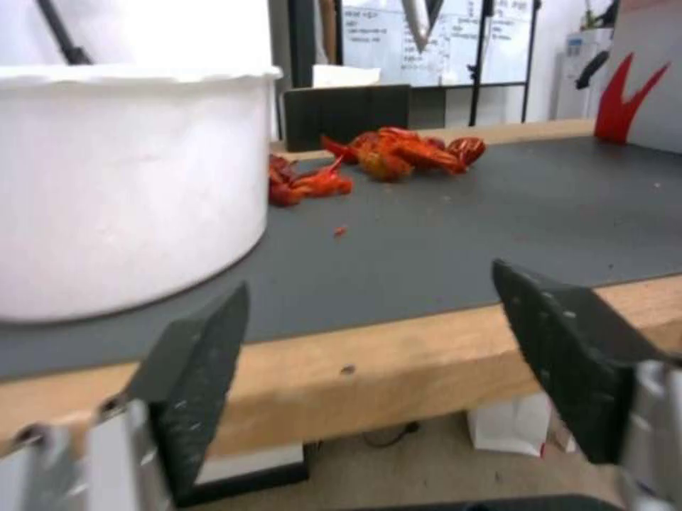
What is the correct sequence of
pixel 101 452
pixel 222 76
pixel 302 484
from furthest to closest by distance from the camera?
1. pixel 302 484
2. pixel 222 76
3. pixel 101 452

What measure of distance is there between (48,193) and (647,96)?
2.148ft

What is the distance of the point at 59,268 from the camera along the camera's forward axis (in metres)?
0.165

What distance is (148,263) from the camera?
0.180 meters

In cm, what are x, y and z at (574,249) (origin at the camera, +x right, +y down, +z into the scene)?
(15.6, -0.5, 22.4)

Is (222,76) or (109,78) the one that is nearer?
(109,78)

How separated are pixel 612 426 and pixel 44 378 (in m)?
0.201

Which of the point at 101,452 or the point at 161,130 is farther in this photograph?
the point at 161,130

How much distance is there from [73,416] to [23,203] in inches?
3.00

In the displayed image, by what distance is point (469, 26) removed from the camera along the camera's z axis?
2376mm

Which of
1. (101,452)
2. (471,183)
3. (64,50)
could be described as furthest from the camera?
(64,50)

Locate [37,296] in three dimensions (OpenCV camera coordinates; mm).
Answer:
(-147, 13, 169)

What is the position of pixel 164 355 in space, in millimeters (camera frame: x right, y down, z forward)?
(-44, 18, 88)

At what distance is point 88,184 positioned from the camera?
0.154 metres

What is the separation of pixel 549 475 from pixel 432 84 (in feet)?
6.677

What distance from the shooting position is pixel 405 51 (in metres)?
2.347

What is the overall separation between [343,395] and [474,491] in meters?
1.015

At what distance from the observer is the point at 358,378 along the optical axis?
0.463 ft

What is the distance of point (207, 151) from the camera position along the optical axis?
0.596ft

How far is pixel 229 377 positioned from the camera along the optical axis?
0.354 ft

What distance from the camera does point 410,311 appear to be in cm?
17.5

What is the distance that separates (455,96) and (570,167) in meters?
2.667

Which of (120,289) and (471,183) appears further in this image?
(471,183)
